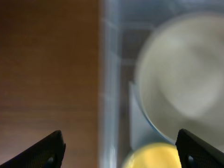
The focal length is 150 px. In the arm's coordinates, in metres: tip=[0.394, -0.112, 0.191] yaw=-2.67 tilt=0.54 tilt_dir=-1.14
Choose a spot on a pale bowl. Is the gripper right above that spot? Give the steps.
Pale bowl: at (201, 79)
Spot straight below the gripper: (118, 110)
Offset right in the image ≈ 0.149 m
Offset up in the image ≈ 0.057 m
Image right, in the arm's axes = (cos(yaw), sin(yaw)) = (cos(-2.67), sin(-2.67)) = (-0.891, -0.454)
Image up, in the arm's axes = (-sin(yaw), cos(yaw)) = (0.454, -0.891)
Move = offset right * image right + offset up * image up = 0.149 * (-0.891, -0.454) + 0.057 * (0.454, -0.891) = (-0.107, -0.118) m
Target = tip + move = (0.394, -0.112) + (-0.107, -0.118) = (0.287, -0.230) m
Distance to move = sqrt((-0.107)^2 + (-0.118)^2) = 0.159 m
Lined up (within 0.02 m)? 0.159 >= 0.02, so no
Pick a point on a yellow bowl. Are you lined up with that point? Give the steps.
Yellow bowl: at (152, 156)
Spot straight below the gripper: (118, 110)
Offset right in the image ≈ 0.058 m
Offset up in the image ≈ -0.076 m
Image right, in the arm's axes = (cos(yaw), sin(yaw)) = (cos(-2.67), sin(-2.67)) = (-0.891, -0.454)
Image up, in the arm's axes = (-sin(yaw), cos(yaw)) = (0.454, -0.891)
Move = offset right * image right + offset up * image up = 0.058 * (-0.891, -0.454) + (-0.076) * (0.454, -0.891) = (-0.086, 0.041) m
Target = tip + move = (0.394, -0.112) + (-0.086, 0.041) = (0.308, -0.071) m
Distance to move = sqrt((-0.086)^2 + 0.041^2) = 0.095 m
Lined up (within 0.02 m)? 0.095 >= 0.02, so no
